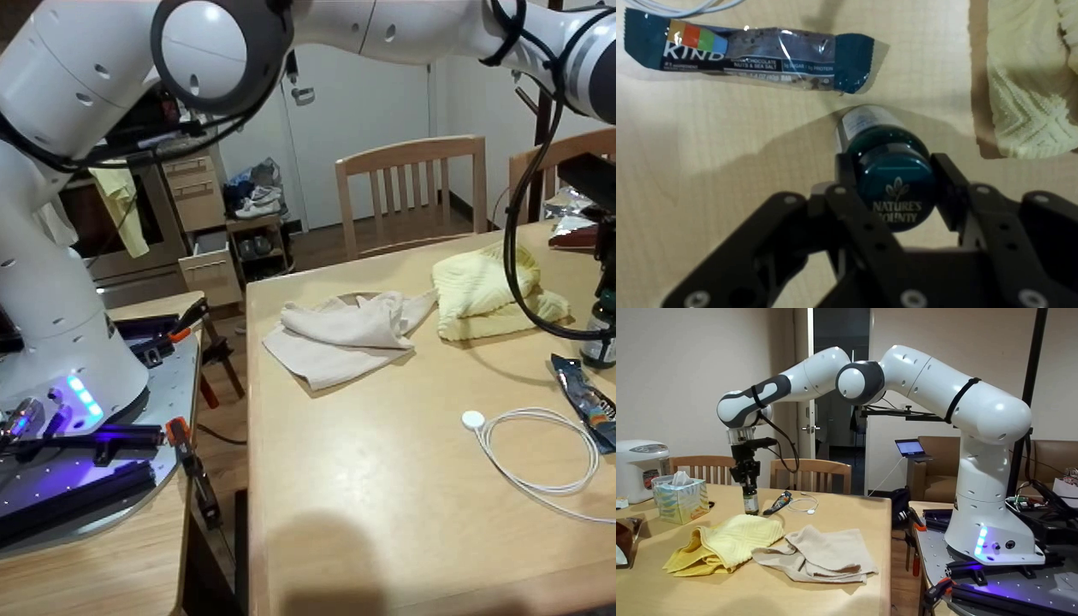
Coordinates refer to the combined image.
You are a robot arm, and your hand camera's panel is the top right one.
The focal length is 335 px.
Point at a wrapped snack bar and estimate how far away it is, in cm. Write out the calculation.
Location: (749, 55)
Edge pixels: (623, 37), (872, 66)
Size in the image = √((872 − 623)² + (66 − 37)²) = 251 px
Actual size ≈ 15.5 cm
Depth = focal length × actual size ÷ size in the image = 335 × 15.5 ÷ 251 = 20.7 cm
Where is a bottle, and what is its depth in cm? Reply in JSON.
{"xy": [888, 137], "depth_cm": 17.3}
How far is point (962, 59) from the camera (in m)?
0.257
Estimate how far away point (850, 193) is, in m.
0.125
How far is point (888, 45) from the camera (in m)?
0.251
